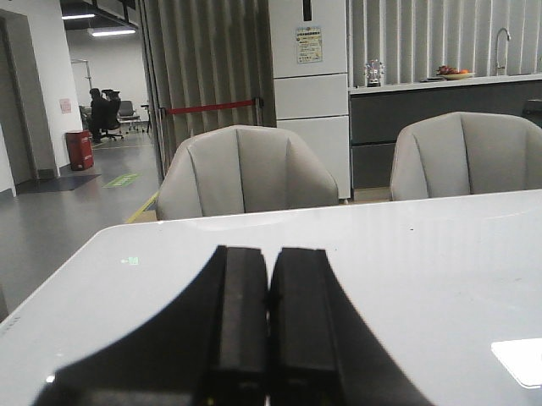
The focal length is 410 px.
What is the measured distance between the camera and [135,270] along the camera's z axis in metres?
0.672

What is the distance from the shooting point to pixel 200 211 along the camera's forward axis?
1.168 meters

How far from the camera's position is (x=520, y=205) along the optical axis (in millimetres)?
847

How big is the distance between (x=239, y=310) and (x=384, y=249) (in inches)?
24.95

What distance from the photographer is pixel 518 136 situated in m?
1.093

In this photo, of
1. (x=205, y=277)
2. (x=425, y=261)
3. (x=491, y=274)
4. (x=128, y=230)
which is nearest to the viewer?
(x=205, y=277)

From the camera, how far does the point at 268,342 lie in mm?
82

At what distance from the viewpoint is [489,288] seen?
1.775 ft

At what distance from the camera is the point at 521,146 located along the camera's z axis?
1.087 m

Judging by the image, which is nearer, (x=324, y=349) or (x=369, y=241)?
(x=324, y=349)

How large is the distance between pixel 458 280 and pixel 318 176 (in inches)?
24.01

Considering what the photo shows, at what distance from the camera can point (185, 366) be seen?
0.068 meters

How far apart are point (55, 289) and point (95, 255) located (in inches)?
4.80

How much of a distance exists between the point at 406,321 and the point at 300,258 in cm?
42.6

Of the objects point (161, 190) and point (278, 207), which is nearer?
point (161, 190)

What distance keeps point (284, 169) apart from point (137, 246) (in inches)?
21.04

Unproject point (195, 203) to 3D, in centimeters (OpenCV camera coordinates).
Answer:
(-21.3, 5.3, 115.7)

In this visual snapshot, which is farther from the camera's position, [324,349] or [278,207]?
[278,207]

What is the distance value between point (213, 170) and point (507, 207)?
73.9cm

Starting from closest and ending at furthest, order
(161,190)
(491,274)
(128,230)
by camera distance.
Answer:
(491,274) → (128,230) → (161,190)

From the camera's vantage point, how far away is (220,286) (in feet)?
0.310

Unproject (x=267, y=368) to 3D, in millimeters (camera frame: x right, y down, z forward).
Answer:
(-1, 32, 73)

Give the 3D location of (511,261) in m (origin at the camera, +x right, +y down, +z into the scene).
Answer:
(0.349, 0.113, 0.609)
